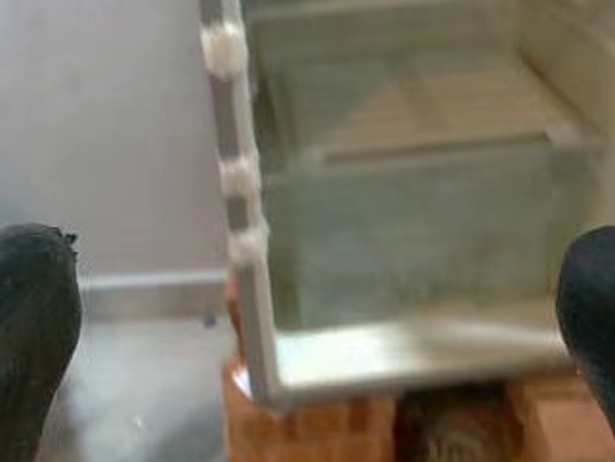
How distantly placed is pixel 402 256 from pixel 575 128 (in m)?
0.224

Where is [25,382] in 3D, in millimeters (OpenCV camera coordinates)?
(-30, 16, 82)

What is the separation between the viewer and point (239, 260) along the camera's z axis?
736 mm

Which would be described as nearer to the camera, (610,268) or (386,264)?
(610,268)

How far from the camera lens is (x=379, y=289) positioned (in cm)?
88.5

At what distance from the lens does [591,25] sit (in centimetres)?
80.9

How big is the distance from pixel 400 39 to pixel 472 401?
495 mm

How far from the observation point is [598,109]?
810 mm

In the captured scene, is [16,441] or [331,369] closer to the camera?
[16,441]

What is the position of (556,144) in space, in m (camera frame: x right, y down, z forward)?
(0.251, -0.087, 0.794)

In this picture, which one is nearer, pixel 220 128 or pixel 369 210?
pixel 220 128

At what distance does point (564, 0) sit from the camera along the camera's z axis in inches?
33.69

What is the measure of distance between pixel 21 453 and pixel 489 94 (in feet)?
2.713

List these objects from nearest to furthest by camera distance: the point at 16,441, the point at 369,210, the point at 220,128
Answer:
1. the point at 16,441
2. the point at 220,128
3. the point at 369,210

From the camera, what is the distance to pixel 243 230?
28.26 inches

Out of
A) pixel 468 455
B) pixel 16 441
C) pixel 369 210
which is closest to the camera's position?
pixel 16 441

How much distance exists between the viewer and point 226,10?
0.608 metres

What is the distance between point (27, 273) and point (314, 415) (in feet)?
2.715

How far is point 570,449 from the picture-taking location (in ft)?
2.676

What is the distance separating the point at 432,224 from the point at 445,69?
19.3 cm

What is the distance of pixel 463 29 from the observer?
0.978m

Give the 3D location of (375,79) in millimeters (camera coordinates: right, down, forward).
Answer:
(78, -175, 903)

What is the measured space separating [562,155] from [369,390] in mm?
321
